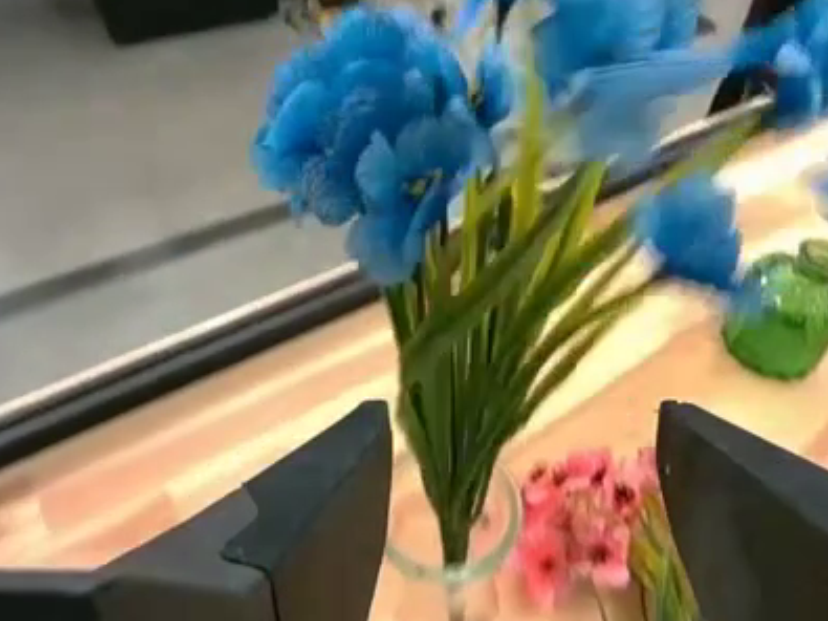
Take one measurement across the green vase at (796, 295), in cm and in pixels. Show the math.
Actual size ≈ 8.8 cm
Edges: (762, 375), (820, 240)
Apparent size = √((820 − 762)² + (375 − 240)²) = 147 px
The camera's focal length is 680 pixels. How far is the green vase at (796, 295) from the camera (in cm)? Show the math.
Depth = focal length × actual size ÷ apparent size = 680 × 8.8 ÷ 147 = 40.7 cm
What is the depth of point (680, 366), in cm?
42.9
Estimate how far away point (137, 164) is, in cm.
191.4
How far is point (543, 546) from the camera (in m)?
0.323
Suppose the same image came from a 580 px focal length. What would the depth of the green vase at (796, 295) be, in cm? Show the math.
Depth = focal length × actual size ÷ apparent size = 580 × 8.8 ÷ 147 = 34.7 cm
